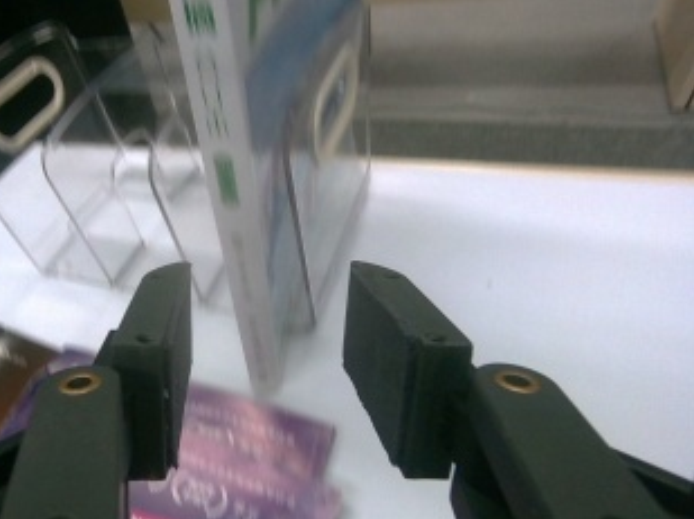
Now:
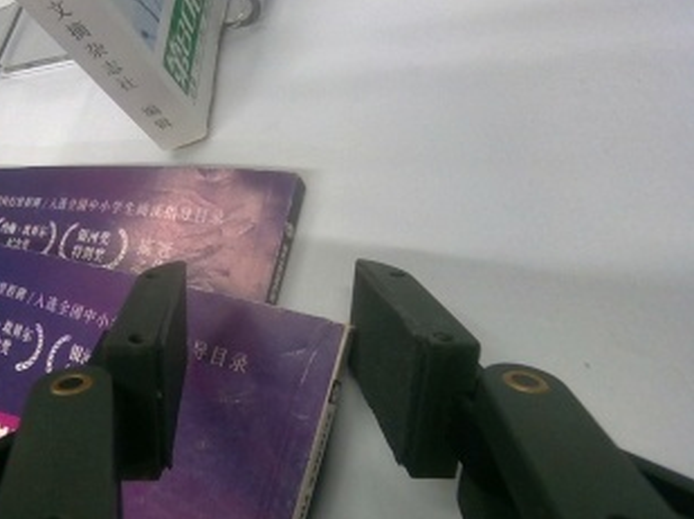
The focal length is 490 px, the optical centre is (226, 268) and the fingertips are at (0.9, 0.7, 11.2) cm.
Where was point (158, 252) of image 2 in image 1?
[253, 451]
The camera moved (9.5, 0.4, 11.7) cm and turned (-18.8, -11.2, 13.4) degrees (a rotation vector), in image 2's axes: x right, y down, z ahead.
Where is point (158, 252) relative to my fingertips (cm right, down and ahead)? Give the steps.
In image 1: (253, 451)
Lens distortion: small
Corrected for the turn = (253, 451) rotated by (18.8, 11.2, -13.4) degrees = (369, 265)
Disparity in x = 369 - 158 = 211 px
Pixels from centre = 369 - 226 = 143 px
Depth = (focal length · move right - pixels from centre · move ahead) / disparity = (490 · 9.5 - 143 · 11.7) / 211 = (4655 - 1673.1) / 211 = 2981.9 / 211 = 14.1 cm
Right of the camera = (x - centre x) · depth / focal length = (158 - 226) · 14.1 / 490 = -2.0 cm
Down from the camera = (y - centre y) · depth / focal length = (252 - 268) · 14.1 / 490 = -0.5 cm
Offset = (right, down, depth) - fingertips = (-2.0, -0.5, 14.1) - (0.9, 0.7, 11.2) = (-2.9, -1.2, 2.9) cm
If I closed now, would that point be between the fingertips? no
